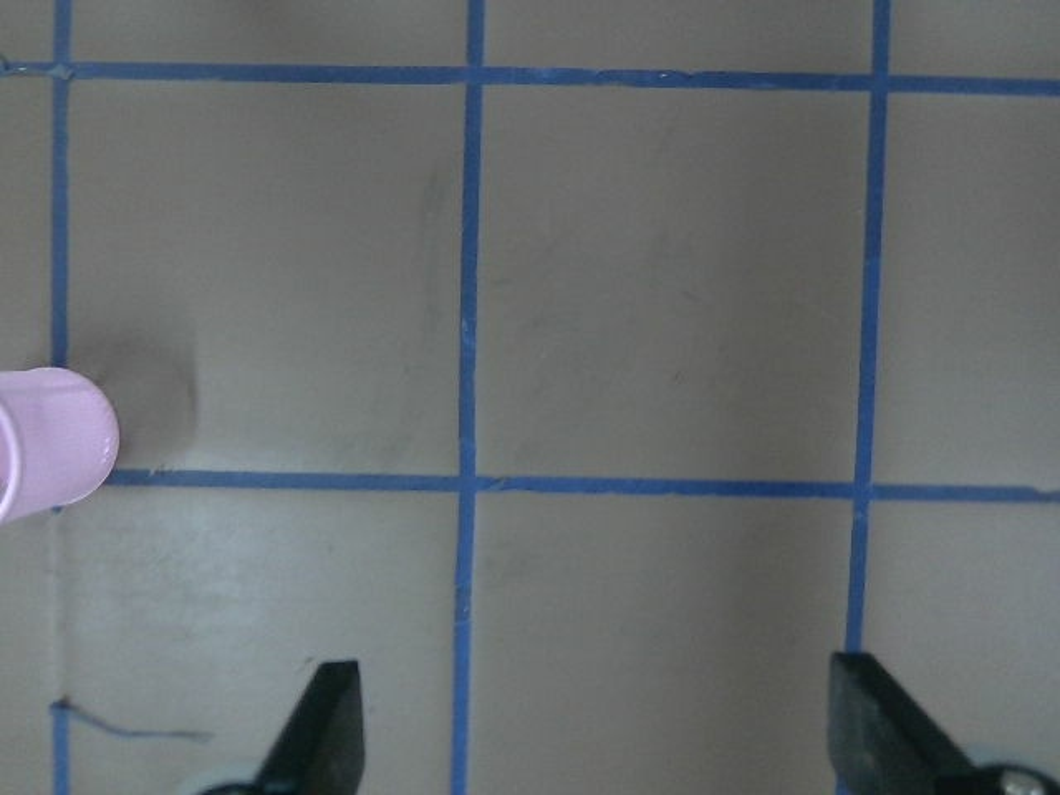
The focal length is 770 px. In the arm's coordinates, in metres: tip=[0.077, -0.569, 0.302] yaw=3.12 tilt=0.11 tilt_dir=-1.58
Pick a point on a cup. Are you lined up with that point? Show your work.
Cup: pixel (48, 439)
Spot straight below the gripper: (556, 493)
Error right in the picture ≈ -0.260 m
Error up in the picture ≈ 0.041 m
Picture right, in the arm's axes = (cos(yaw), sin(yaw)) = (cos(3.12), sin(3.12)) = (-1.000, 0.022)
Picture up, in the arm's axes = (-sin(yaw), cos(yaw)) = (-0.022, -1.000)
Move = error right × picture right + error up × picture up = -0.260 × (-1.000, 0.022) + 0.041 × (-0.022, -1.000) = (0.259, -0.047) m
Goal = tip + move = (0.077, -0.569) + (0.259, -0.047) = (0.336, -0.616) m
Length of the move = √(0.259² + (-0.047)²) = 0.263 m
Lined up (within 0.02 m)? 0.263 ≥ 0.02, so no
